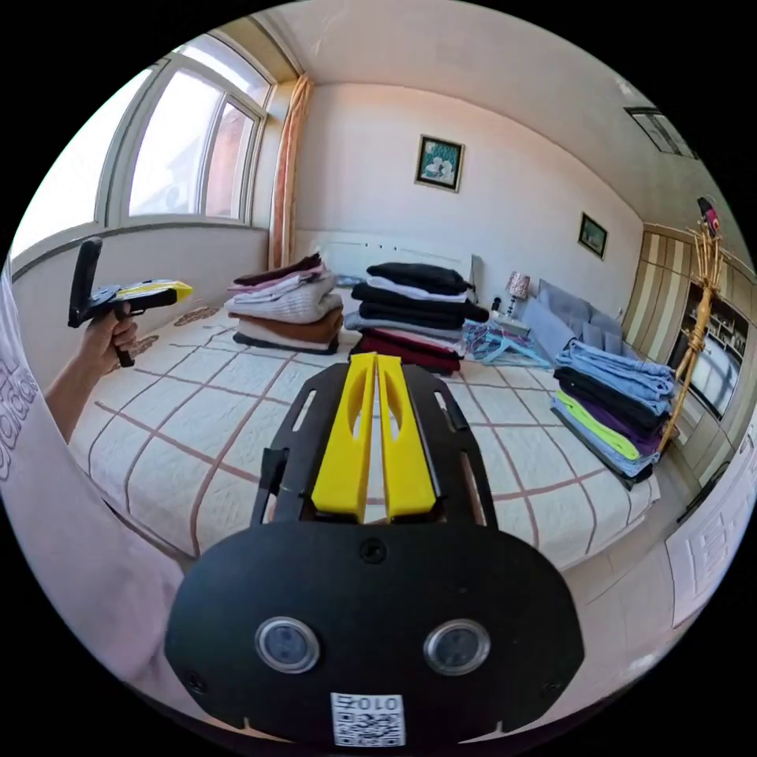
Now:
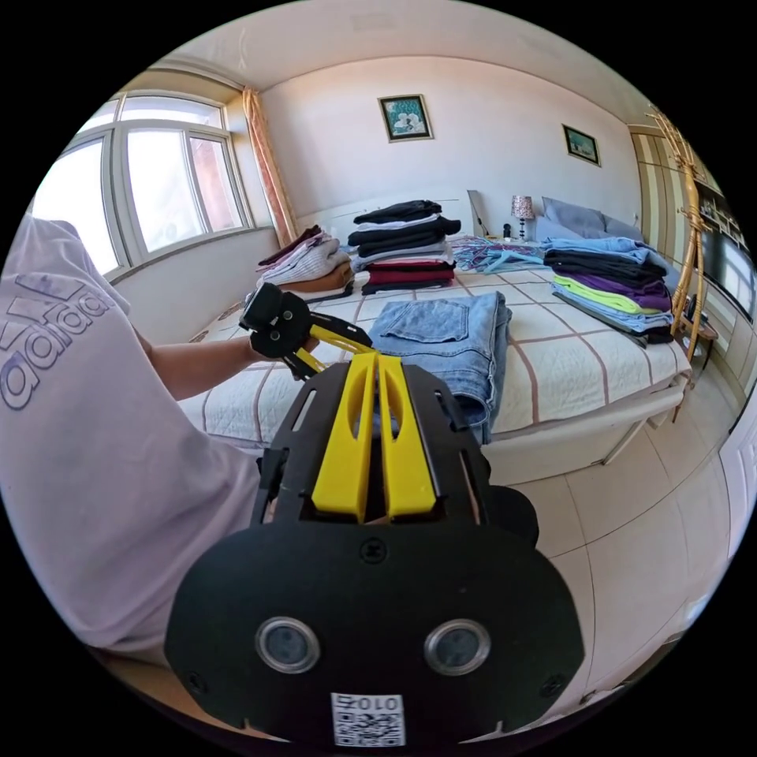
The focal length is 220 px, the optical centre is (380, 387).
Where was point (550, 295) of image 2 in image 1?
[548, 411]
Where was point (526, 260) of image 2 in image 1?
[522, 353]
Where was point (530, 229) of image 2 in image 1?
[519, 308]
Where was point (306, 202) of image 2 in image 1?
[310, 216]
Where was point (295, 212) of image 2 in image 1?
[296, 223]
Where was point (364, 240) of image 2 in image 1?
[373, 298]
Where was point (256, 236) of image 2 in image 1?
[247, 236]
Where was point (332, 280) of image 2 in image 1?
[317, 331]
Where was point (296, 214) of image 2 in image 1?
[297, 225]
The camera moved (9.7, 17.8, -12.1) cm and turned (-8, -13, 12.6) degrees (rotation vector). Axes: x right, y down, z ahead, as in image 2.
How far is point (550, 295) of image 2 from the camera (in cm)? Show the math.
Match in image 1: (548, 411)
Lens distortion: too large to triangulate
Depth ≈ 56.4 cm
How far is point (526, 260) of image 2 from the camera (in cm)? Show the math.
Match in image 1: (522, 353)
Lens distortion: too large to triangulate
Depth ≈ 85.3 cm
